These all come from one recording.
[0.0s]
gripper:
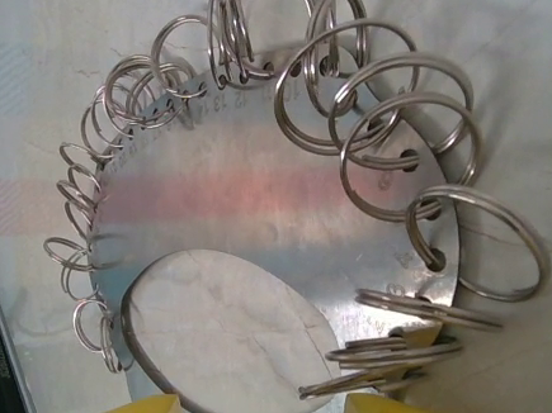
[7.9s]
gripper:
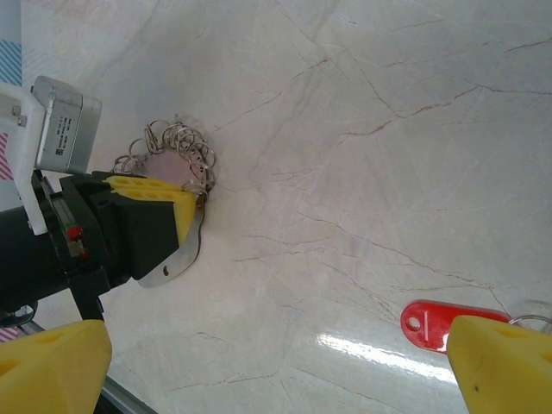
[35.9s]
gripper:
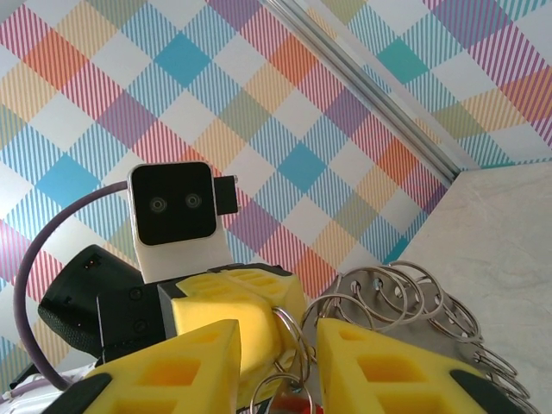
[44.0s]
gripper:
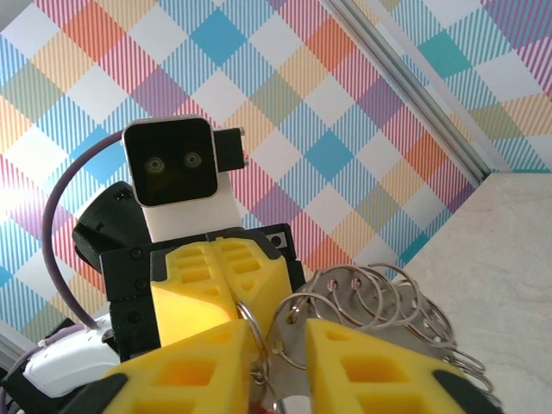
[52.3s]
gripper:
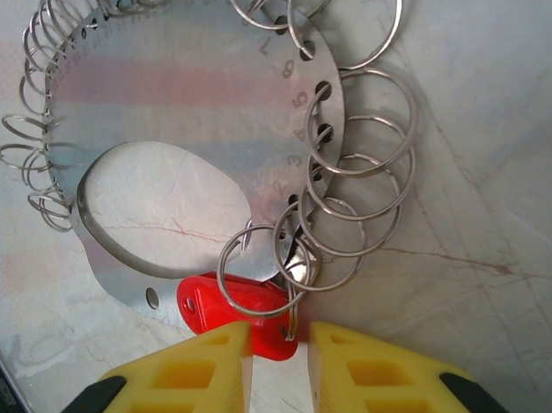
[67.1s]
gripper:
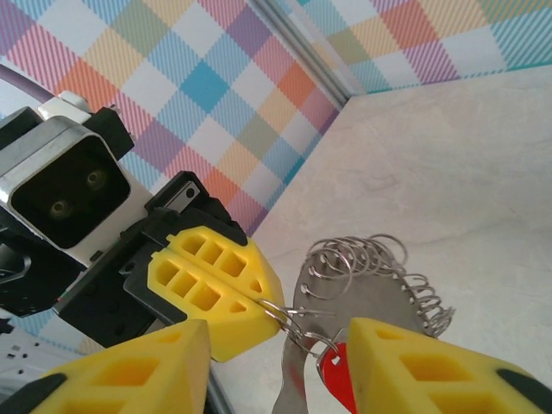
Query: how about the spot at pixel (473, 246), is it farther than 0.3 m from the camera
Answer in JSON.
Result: {"answer": true}
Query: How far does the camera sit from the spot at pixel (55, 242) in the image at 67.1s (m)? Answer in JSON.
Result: {"answer_m": 0.145}
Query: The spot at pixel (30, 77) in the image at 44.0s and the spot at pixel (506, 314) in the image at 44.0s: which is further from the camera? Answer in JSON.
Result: {"answer": "spot at pixel (30, 77) in the image at 44.0s"}
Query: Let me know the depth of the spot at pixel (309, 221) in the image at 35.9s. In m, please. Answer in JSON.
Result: {"answer_m": 0.788}
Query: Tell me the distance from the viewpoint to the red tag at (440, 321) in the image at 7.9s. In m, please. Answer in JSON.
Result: {"answer_m": 0.154}
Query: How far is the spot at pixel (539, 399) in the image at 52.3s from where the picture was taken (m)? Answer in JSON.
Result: {"answer_m": 0.063}
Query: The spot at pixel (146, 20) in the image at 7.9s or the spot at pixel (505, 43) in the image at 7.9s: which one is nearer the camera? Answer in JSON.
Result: {"answer": "spot at pixel (505, 43) in the image at 7.9s"}
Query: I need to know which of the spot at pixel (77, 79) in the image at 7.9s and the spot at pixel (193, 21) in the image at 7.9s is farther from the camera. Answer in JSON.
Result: {"answer": "spot at pixel (77, 79) in the image at 7.9s"}
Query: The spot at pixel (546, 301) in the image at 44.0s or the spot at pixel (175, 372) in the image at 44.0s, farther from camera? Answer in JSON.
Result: {"answer": "spot at pixel (546, 301) in the image at 44.0s"}
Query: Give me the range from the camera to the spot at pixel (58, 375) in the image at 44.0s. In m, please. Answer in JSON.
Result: {"answer_m": 0.354}
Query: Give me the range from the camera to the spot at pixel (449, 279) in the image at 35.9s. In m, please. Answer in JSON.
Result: {"answer_m": 0.599}
